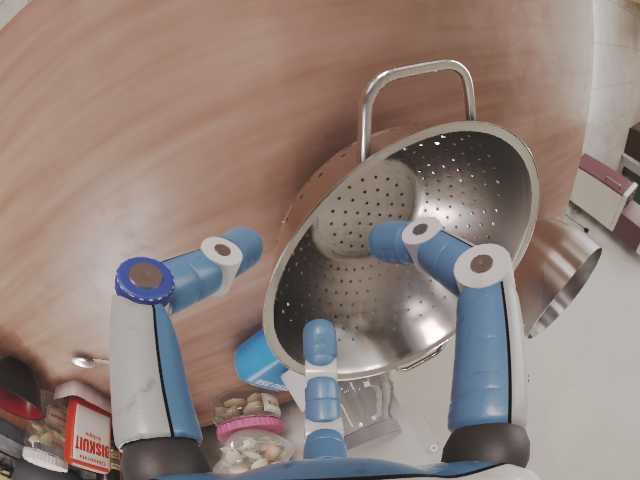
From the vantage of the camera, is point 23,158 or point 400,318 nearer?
point 23,158

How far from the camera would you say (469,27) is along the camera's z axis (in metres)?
0.201

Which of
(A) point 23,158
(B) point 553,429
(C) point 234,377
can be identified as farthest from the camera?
(B) point 553,429

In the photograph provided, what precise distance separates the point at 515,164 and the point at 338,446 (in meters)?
0.208

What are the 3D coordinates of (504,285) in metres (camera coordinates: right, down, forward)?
(0.048, 0.012, 0.063)

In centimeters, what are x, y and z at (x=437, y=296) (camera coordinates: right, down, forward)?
(12.9, 6.2, 29.3)

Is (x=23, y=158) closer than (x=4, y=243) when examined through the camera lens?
Yes

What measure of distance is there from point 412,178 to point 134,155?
250 millimetres

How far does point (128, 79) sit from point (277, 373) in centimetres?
33.5

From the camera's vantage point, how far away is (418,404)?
119.4 cm

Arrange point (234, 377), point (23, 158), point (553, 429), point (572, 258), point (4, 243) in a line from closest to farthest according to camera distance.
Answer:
point (23, 158)
point (4, 243)
point (572, 258)
point (234, 377)
point (553, 429)

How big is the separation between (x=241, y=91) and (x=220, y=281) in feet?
0.526

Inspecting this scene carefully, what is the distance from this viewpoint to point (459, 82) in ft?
0.777

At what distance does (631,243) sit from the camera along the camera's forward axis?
1.233 meters

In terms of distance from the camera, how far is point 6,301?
19.4cm

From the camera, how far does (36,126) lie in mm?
135

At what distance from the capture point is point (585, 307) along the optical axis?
1.227 metres

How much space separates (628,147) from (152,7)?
14.957 ft

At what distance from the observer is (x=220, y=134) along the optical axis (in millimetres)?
204

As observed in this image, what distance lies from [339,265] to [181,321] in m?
0.198

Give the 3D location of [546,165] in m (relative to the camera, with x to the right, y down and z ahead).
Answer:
(0.378, -0.124, 0.362)

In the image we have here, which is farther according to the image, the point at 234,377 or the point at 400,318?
the point at 234,377

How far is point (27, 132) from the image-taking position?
0.133m
